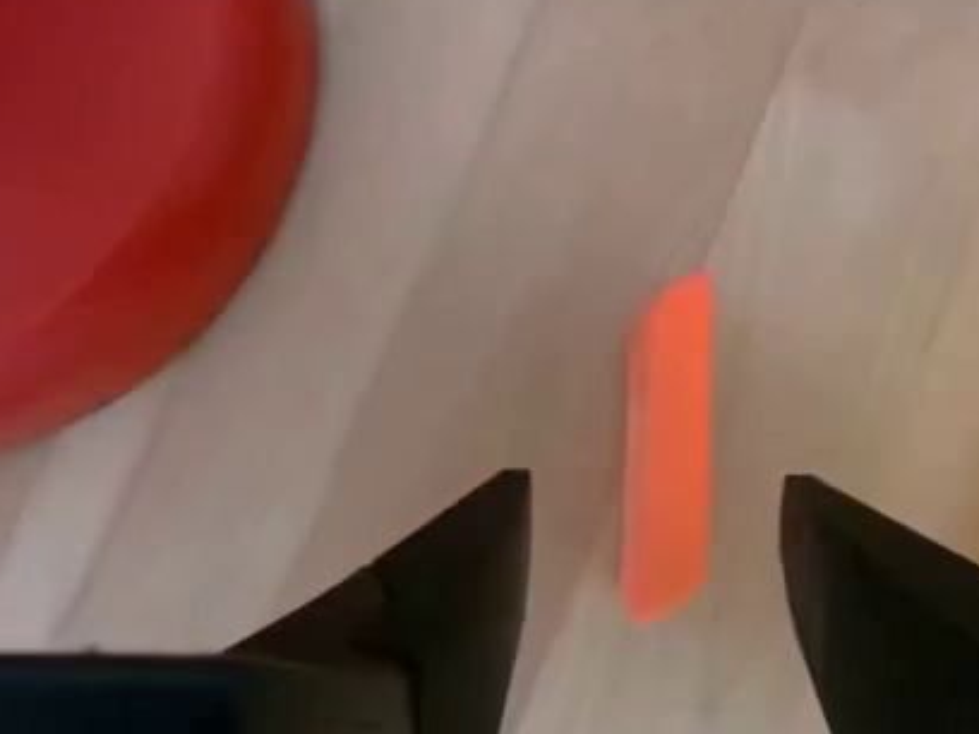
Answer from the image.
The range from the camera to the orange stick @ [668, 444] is 0.139 meters.
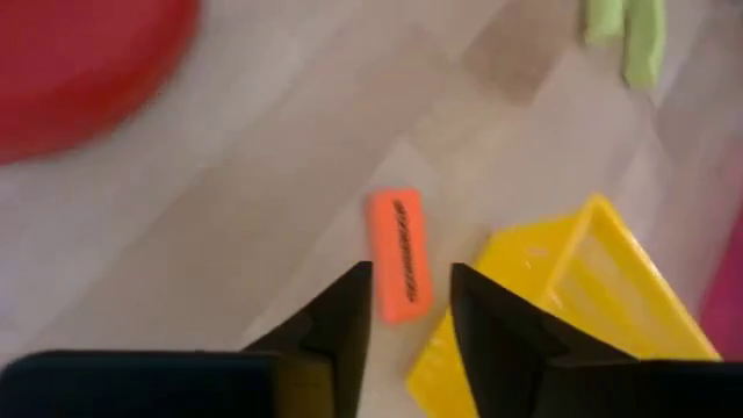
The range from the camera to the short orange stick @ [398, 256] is 0.159 meters.
